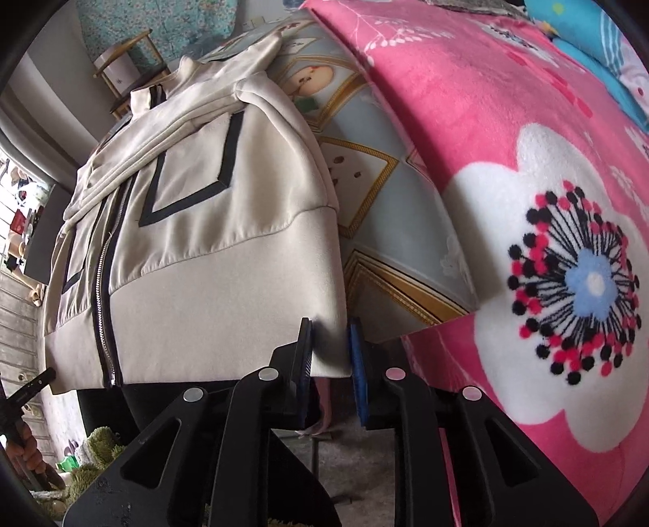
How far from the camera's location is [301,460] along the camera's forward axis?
18.92 inches

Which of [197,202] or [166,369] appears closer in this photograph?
[166,369]

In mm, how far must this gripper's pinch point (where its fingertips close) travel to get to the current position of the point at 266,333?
37

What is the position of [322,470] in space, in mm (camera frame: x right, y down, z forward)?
(-21, 513, 471)

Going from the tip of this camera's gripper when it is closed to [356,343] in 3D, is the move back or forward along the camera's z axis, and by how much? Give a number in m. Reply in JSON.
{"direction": "back", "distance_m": 0.032}

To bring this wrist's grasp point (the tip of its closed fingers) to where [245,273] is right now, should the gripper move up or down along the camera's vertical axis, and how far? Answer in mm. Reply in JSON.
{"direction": "up", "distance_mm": 32}

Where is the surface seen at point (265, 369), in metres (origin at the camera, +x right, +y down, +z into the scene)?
(-0.022, 0.035, 0.077)

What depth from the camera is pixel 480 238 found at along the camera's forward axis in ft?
0.504

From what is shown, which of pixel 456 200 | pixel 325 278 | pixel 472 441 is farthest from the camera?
pixel 456 200

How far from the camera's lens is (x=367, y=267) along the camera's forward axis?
139 mm

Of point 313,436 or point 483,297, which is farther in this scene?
point 313,436

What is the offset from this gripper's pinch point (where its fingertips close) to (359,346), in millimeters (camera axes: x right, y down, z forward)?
(10, -5, -35)

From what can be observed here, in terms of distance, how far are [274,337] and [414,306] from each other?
77 millimetres

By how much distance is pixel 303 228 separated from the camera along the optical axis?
0.142 metres

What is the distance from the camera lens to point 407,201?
146mm

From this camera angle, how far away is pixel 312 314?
0.123 m

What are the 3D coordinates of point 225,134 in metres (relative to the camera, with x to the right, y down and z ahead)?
(-0.107, -0.134, 0.212)

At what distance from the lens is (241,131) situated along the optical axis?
204 mm

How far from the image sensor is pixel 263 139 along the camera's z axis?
19.0 cm

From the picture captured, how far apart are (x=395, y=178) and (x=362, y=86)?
0.413ft

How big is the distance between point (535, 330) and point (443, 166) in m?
0.143

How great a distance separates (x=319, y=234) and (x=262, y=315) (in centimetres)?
5.6

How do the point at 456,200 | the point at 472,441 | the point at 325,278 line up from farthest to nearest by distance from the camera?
the point at 456,200, the point at 325,278, the point at 472,441

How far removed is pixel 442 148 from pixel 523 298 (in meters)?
0.133

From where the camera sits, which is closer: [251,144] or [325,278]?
[325,278]

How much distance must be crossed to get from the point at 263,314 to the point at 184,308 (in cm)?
6.5

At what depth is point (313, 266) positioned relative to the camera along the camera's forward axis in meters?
0.130
